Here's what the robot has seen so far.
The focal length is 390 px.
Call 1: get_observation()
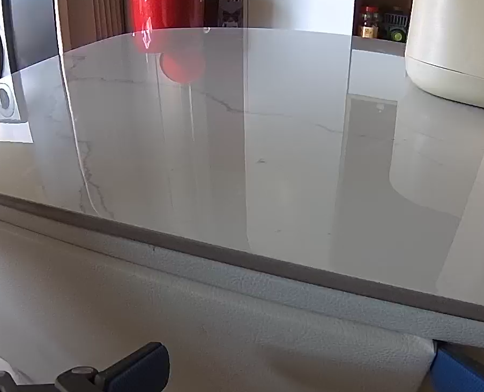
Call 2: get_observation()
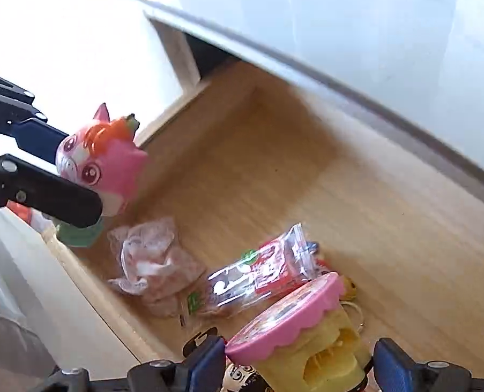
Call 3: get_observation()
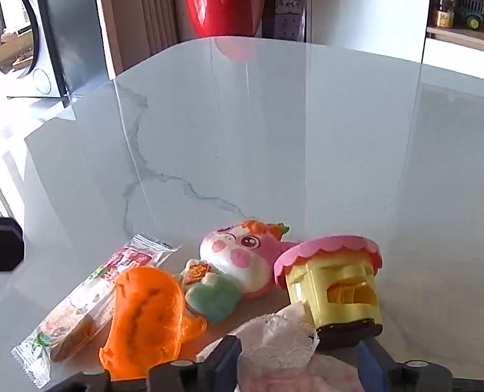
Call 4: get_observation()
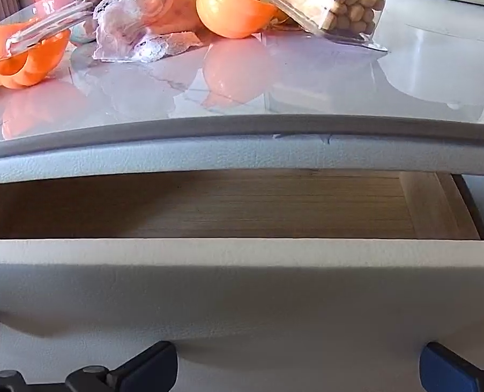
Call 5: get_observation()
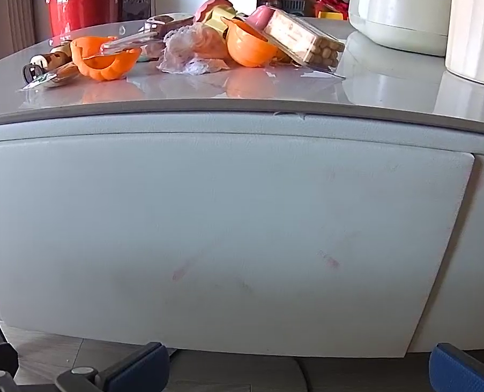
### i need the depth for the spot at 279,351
About 35 cm.

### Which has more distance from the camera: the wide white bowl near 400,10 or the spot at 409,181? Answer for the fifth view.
The wide white bowl near 400,10.

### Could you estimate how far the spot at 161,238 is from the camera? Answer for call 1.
About 14 cm.

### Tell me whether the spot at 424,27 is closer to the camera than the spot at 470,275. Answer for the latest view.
Nope.

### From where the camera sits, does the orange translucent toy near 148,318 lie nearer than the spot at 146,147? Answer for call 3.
Yep.

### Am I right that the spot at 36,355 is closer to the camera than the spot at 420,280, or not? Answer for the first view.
Nope.

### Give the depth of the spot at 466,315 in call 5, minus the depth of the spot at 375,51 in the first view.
-17 cm.

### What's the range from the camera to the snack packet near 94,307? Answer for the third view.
About 20 cm.

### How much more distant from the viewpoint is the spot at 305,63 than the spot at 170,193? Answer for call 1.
About 21 cm.

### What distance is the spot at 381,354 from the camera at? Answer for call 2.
About 11 cm.

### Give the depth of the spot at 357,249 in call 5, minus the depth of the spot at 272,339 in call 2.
16 cm.

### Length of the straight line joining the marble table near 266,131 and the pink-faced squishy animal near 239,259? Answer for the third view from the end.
About 17 cm.

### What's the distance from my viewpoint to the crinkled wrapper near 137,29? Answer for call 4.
About 18 cm.

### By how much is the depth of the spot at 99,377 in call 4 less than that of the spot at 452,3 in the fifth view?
23 cm.

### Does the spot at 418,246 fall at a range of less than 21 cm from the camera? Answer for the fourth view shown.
Yep.

